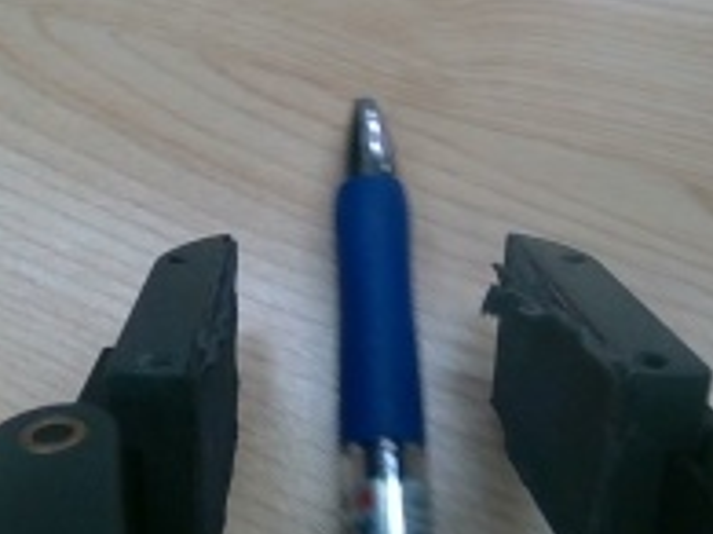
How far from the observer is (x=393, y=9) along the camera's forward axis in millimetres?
143

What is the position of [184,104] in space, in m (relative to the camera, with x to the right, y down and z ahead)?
(-0.030, -0.028, 0.135)

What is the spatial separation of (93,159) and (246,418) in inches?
2.03

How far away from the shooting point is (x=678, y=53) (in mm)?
139

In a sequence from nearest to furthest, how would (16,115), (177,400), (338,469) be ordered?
(177,400) < (338,469) < (16,115)

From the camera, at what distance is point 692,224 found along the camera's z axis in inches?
4.99

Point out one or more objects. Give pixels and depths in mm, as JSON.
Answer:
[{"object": "blue pen", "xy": [378, 312], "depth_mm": 111}]

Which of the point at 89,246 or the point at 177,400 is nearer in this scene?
the point at 177,400

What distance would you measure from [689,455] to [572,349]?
1.3 centimetres

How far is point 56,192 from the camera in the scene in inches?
5.03

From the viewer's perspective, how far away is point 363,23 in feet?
0.464

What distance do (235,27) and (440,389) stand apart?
0.074 meters

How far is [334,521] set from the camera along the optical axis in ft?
0.357

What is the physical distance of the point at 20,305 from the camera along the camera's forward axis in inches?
4.73

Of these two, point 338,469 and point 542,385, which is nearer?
point 542,385

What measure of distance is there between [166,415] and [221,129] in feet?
0.240

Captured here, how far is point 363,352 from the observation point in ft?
0.359

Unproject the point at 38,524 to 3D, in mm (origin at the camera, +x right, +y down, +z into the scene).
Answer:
(-23, 19, 57)
